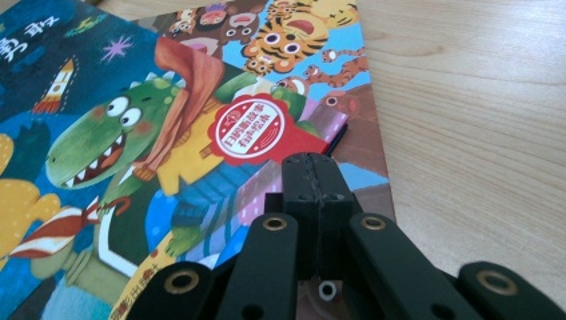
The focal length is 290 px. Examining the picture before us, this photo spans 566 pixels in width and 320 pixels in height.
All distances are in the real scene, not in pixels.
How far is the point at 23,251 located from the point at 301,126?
0.124 m

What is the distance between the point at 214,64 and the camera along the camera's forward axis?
14.9cm

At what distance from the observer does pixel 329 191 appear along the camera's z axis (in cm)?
7.6

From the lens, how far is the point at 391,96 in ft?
0.505

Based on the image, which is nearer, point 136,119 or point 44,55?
point 136,119

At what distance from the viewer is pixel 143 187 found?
0.396 ft

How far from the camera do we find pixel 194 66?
151 millimetres

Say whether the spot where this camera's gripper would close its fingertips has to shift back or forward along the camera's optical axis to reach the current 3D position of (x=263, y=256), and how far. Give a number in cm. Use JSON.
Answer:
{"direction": "back", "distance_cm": 5.4}

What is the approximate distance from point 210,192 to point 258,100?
4.7 cm

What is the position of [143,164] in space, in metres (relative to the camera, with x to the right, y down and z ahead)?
(-0.061, 0.002, 0.127)

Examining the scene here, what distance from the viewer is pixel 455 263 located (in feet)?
0.364

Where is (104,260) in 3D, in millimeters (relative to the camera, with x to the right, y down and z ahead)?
(-67, 38, 108)

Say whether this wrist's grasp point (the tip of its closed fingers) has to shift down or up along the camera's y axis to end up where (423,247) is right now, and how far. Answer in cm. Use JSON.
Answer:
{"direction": "down", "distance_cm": 2.9}

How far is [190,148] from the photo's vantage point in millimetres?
126

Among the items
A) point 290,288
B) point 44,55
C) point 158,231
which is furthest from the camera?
point 44,55

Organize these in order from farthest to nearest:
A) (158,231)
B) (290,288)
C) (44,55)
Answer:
(44,55), (158,231), (290,288)

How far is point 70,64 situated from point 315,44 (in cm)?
14.9

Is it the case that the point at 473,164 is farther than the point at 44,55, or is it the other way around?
the point at 44,55

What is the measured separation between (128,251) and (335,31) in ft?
0.467

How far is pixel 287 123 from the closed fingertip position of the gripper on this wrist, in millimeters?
25

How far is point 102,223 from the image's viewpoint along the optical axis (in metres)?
0.116

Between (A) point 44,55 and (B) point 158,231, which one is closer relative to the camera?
(B) point 158,231

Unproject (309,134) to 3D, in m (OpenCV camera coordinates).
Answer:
(0.010, -0.009, 0.105)

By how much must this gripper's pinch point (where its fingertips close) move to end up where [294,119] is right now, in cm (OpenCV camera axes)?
(-0.4, -2.4, 1.1)

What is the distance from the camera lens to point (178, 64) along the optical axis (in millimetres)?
155

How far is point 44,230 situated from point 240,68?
0.116 meters

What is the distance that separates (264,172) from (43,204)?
10.5 cm
